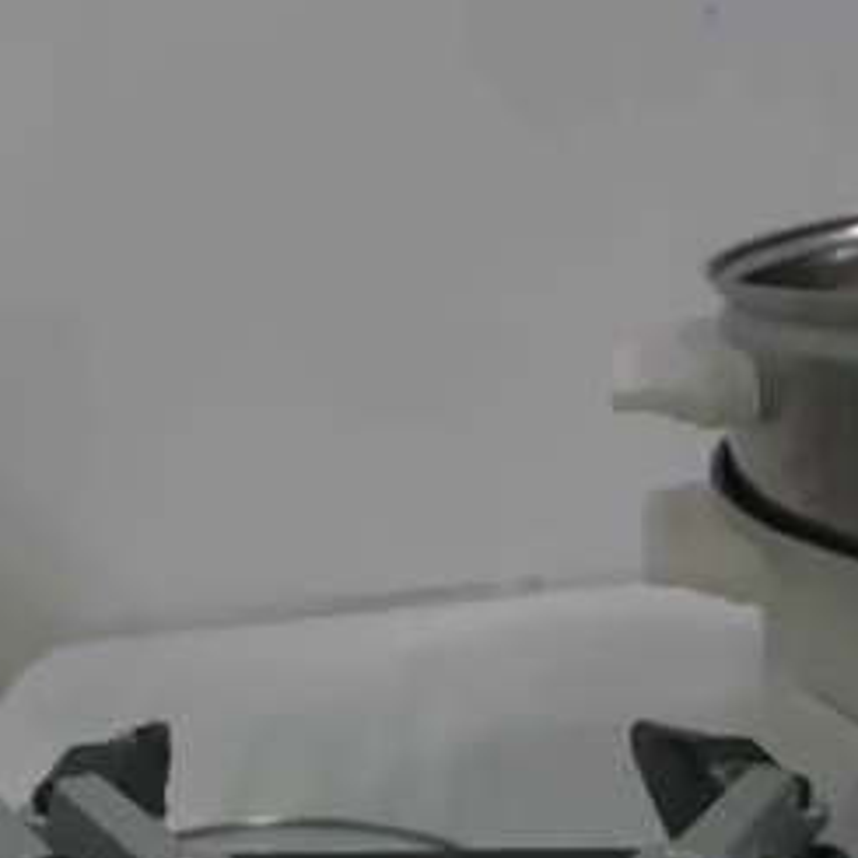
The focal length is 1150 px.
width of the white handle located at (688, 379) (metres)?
Probably around 0.043 m.
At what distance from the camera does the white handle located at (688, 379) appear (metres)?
0.355 m or so.
